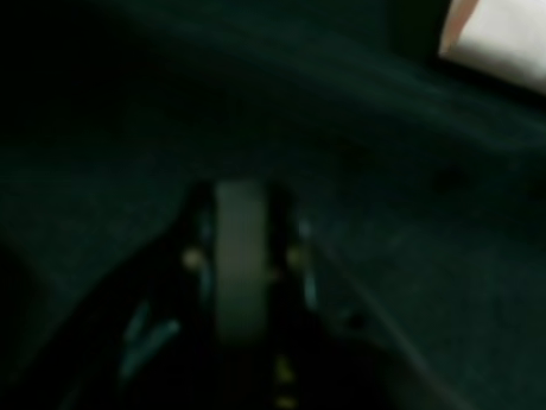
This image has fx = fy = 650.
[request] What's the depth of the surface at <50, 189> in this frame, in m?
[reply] Roughly 0.161 metres.
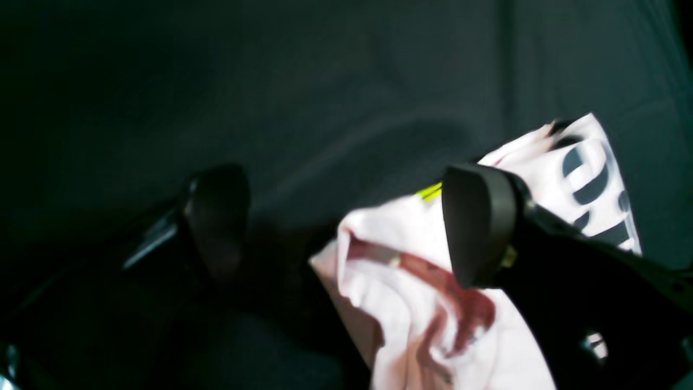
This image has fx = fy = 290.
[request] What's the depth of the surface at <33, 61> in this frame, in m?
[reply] Roughly 0.139 metres.
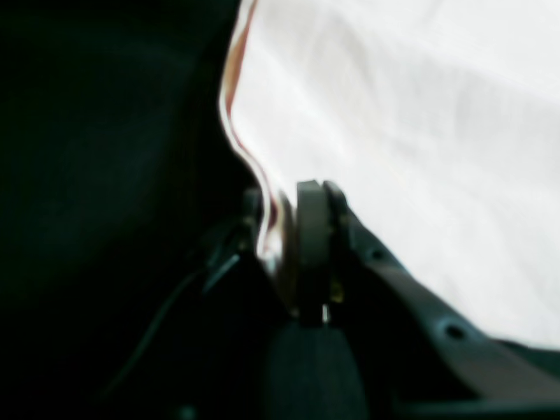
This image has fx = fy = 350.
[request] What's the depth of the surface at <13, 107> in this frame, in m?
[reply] Roughly 0.120 metres.
